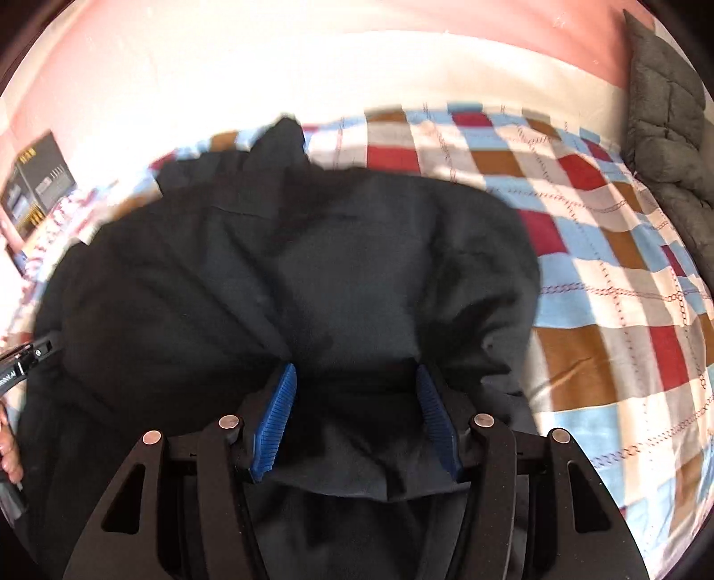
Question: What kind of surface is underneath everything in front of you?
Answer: It looks like a bed with a colorful checked cover in blue, red, brown and cream.

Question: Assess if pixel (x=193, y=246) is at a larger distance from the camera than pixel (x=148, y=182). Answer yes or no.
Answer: No.

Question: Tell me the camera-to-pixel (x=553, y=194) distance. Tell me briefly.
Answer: From the viewpoint of this photo, pixel (x=553, y=194) is 26.3cm away.

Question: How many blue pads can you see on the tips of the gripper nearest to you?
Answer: Two blue pads.

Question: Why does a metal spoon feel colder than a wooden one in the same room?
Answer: Metal conducts heat away from your hand faster than wood does.

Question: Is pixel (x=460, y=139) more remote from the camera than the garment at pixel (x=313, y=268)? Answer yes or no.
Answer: Yes.

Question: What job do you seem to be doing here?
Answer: Folding or handling a black garment.

